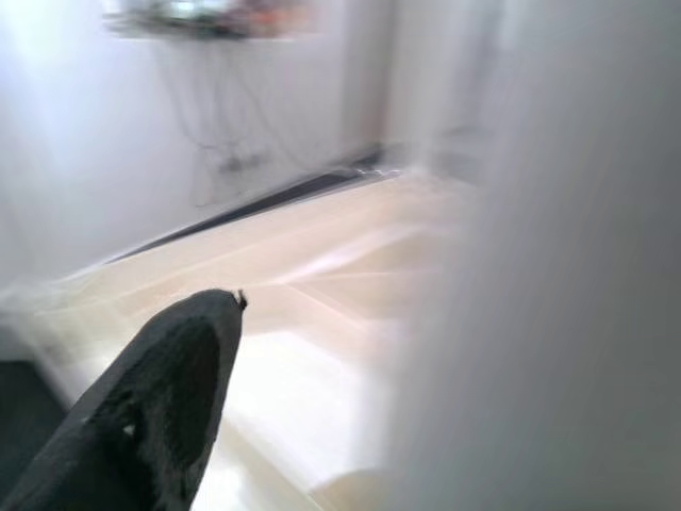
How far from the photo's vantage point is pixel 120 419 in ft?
0.203

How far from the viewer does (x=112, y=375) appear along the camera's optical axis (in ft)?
0.221

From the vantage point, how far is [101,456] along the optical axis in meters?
0.059

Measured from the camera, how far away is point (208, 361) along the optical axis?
0.080m

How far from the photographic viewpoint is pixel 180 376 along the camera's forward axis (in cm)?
7.2

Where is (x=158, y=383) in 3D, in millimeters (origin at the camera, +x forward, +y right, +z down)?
(68, -29, 21)

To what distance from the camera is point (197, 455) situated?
7.7 cm

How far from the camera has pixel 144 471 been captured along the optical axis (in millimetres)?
64

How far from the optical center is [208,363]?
0.261 feet

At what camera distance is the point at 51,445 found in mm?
60
